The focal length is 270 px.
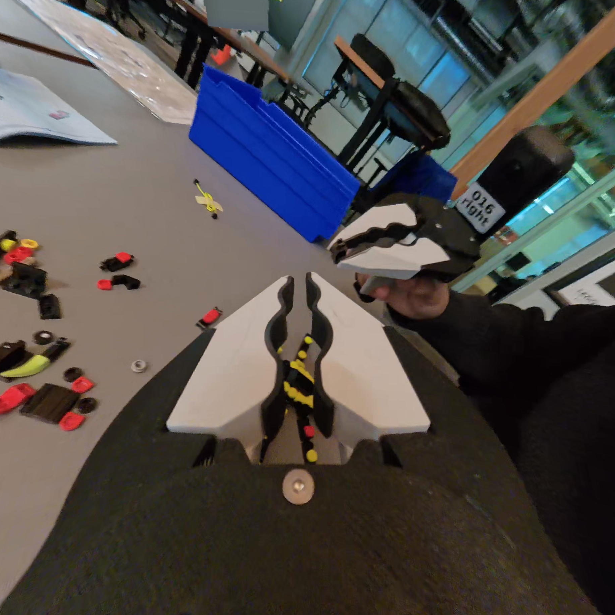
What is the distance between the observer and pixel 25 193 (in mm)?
196

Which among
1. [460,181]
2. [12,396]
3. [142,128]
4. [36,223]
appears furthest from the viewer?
[460,181]

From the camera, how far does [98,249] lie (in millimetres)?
205

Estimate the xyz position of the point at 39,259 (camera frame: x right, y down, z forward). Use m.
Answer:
(-0.177, -0.032, 0.174)

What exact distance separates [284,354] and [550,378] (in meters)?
0.321

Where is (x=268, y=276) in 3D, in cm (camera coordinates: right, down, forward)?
(-4.8, -3.8, 32.8)

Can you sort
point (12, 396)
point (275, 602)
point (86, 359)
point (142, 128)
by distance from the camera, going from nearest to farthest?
point (275, 602) → point (12, 396) → point (86, 359) → point (142, 128)

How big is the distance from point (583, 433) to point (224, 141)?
1.782 feet

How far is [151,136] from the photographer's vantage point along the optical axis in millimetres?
363

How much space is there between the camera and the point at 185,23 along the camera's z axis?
192.7 centimetres

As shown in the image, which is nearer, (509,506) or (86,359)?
(509,506)

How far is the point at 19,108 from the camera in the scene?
0.228m

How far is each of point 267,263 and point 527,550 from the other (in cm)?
32.6

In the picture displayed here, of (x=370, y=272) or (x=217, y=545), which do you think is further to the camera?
(x=370, y=272)

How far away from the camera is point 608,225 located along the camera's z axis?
3.602 metres

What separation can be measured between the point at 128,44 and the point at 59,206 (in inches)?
23.11

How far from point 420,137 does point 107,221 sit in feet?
5.911

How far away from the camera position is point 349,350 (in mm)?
87

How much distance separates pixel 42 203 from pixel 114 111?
0.236m

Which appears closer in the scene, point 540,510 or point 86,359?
point 86,359

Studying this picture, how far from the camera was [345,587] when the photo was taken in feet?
0.132

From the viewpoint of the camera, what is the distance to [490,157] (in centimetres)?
233.5

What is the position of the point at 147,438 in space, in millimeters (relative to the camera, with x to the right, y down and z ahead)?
(-37, 30, 61)
